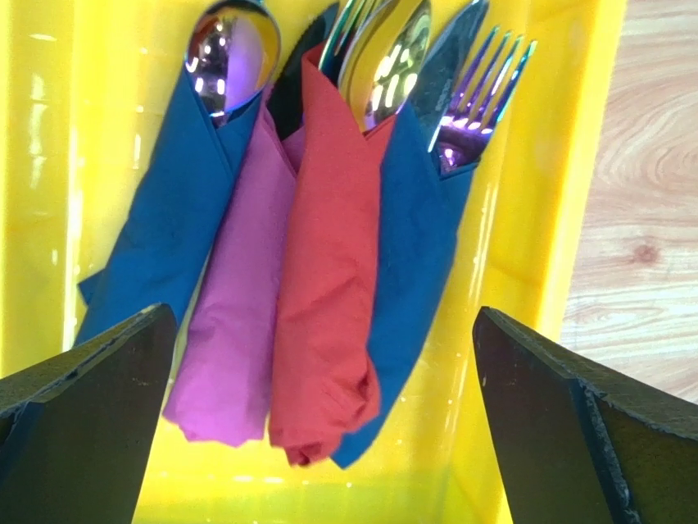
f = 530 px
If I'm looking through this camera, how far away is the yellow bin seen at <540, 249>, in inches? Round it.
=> 10 inches
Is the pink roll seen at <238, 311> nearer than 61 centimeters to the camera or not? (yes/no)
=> Yes
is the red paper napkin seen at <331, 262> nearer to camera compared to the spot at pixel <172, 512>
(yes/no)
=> Yes
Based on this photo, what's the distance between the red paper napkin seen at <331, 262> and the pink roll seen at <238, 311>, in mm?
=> 54 millimeters
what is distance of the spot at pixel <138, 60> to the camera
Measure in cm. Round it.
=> 25 centimeters
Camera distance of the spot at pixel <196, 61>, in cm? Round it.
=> 24 centimeters
